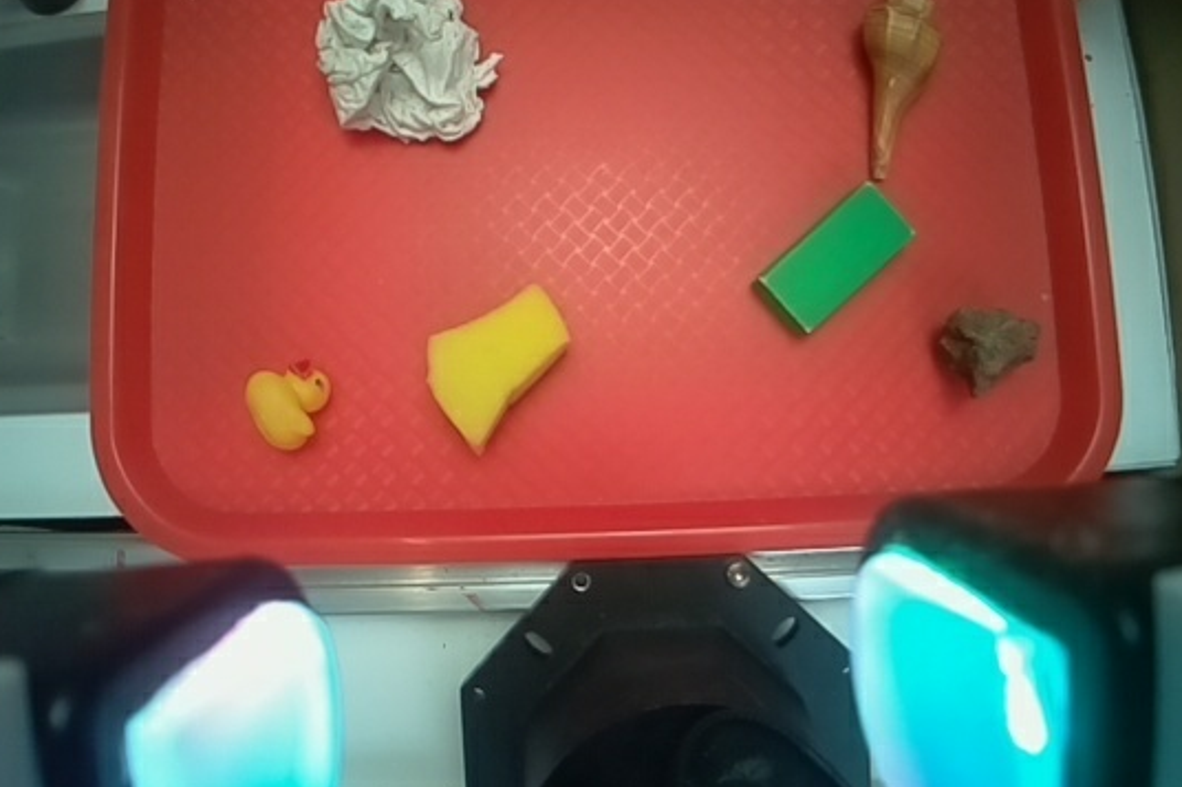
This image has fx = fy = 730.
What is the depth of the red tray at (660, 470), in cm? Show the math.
True size ≈ 41.0 cm
Edges: (99, 211), (1098, 178)
Size in the image = √((1098 - 99)² + (211 - 178)²) = 1000 px
Distance = focal length · true size / size in the image = 730 · 41.0 / 1000 = 29.9 cm
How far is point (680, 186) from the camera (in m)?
0.30
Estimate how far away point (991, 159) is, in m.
0.30
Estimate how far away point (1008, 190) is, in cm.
30.1
